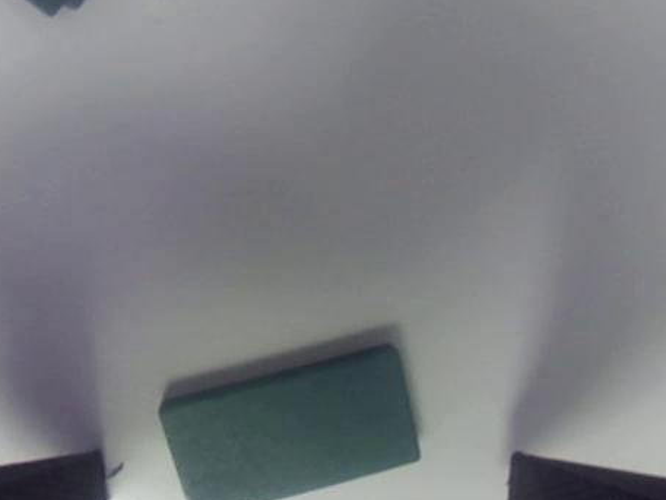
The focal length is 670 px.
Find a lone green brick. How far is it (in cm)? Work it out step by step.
Position in the image: (288, 427)
Edges: (174, 462), (409, 402)
Size in the image = sqrt((409 - 174)**2 + (462 - 402)**2) = 243 px
Actual size ~ 4.2 cm
Distance = focal length * actual size / size in the image = 670 * 4.2 / 243 = 11.6 cm
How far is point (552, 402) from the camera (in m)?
0.124
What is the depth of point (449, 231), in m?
0.117
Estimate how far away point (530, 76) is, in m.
0.115
